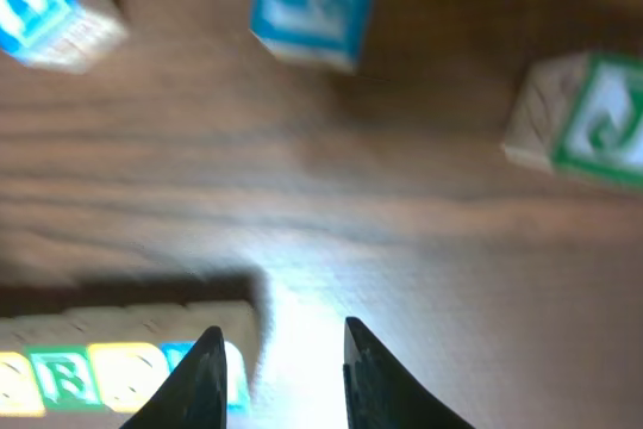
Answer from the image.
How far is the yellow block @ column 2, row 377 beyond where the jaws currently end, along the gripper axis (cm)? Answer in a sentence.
Projected onto the approach axis, the distance from the fingertips to the yellow block @ column 2, row 377 comes to 4.6 cm.
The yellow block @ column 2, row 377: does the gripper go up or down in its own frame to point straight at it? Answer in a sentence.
In the gripper frame, pointing straight at the yellow block @ column 2, row 377 requires the gripper to move down.
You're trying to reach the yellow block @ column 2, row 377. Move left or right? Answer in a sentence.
Relative to the gripper, the yellow block @ column 2, row 377 is on the left.
